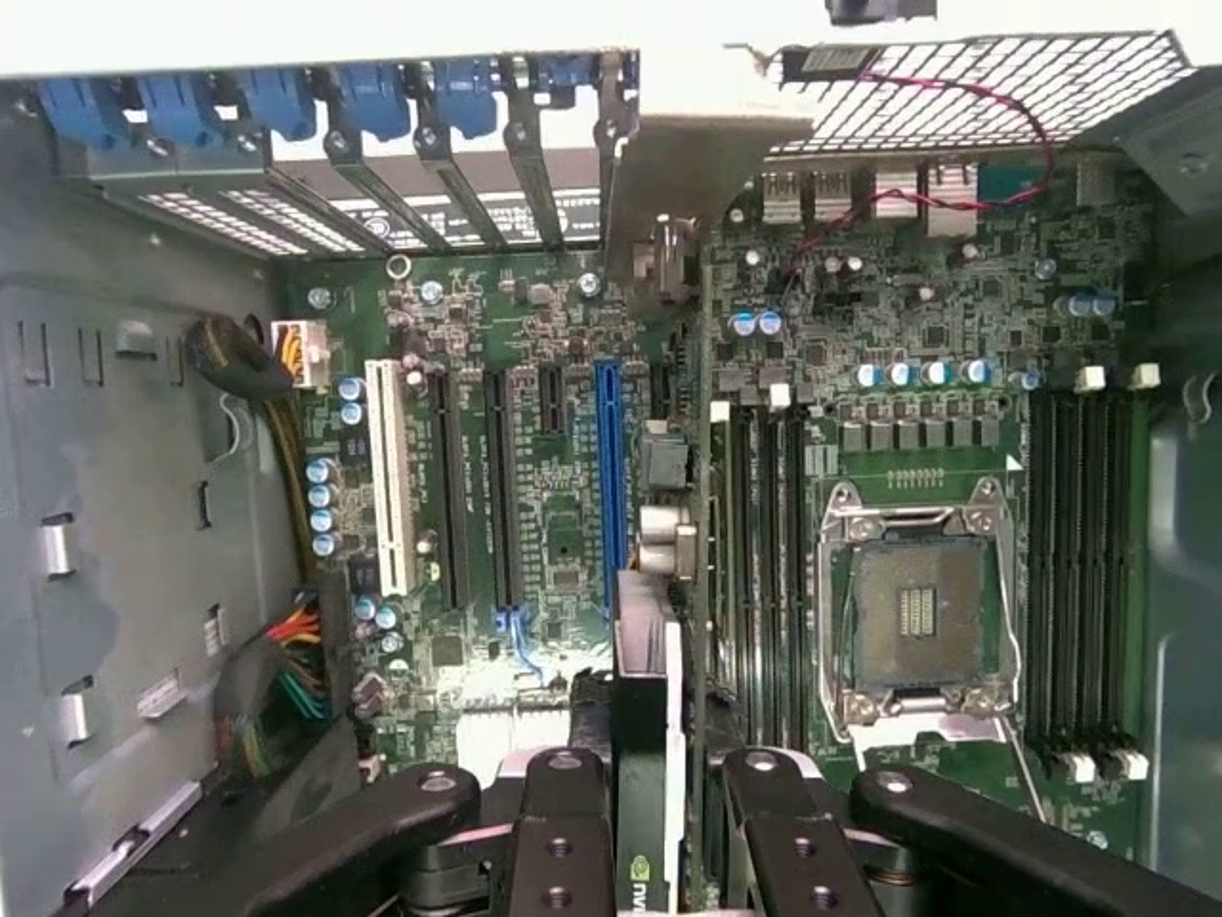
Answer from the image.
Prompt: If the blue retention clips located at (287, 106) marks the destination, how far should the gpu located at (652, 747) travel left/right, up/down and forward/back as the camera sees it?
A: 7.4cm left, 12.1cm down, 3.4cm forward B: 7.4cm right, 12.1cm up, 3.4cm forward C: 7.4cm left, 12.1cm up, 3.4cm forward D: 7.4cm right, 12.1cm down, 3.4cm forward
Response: C

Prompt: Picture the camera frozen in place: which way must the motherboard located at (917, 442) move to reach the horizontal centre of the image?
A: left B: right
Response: A

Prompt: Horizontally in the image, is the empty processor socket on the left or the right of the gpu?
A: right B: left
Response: A

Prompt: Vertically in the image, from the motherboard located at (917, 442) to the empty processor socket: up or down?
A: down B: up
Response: A

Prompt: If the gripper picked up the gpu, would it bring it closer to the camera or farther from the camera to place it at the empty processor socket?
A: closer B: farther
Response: B

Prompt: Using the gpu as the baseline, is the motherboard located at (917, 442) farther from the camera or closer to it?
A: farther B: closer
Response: A

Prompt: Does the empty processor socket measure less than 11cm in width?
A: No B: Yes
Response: B

